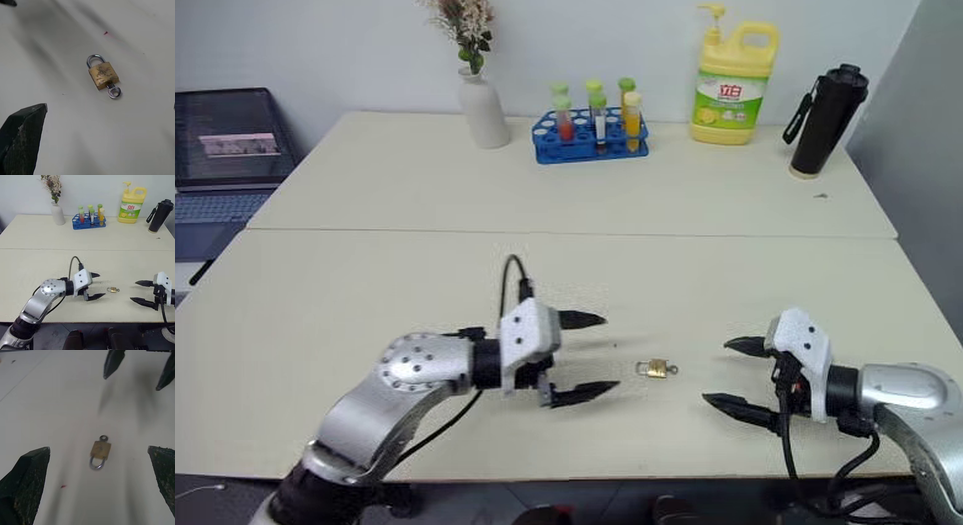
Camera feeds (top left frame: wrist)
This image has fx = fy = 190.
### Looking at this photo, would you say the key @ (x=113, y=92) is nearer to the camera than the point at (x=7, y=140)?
No.

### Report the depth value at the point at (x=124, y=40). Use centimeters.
21.4 cm.

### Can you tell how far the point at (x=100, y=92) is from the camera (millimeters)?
183 mm.

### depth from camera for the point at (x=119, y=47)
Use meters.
0.210 m.

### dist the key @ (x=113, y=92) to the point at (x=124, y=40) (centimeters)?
7.0 cm.

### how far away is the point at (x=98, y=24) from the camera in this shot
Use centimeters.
23.4 cm.

